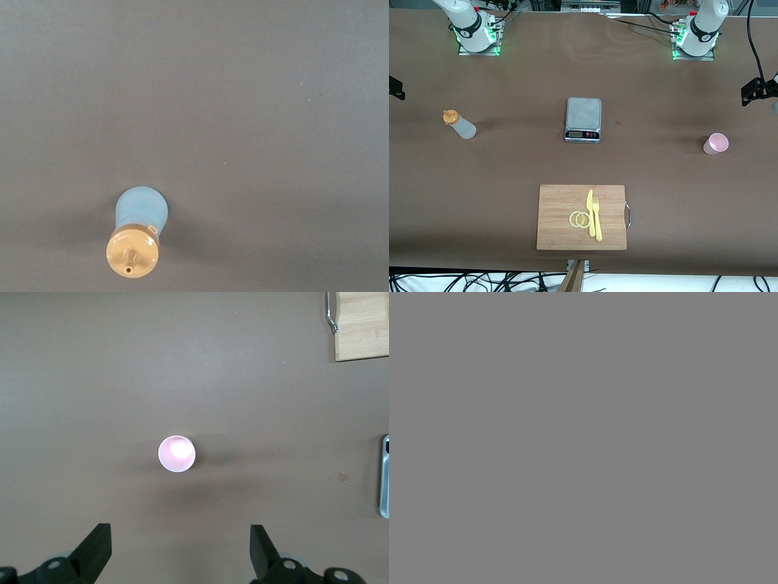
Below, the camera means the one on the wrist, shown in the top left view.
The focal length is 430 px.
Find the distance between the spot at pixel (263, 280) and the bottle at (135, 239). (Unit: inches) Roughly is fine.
10 inches.
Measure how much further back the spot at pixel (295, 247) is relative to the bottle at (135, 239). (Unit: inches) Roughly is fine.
7 inches.
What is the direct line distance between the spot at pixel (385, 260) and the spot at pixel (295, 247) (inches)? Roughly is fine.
5 inches.
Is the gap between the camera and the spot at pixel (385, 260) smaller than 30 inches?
Yes.
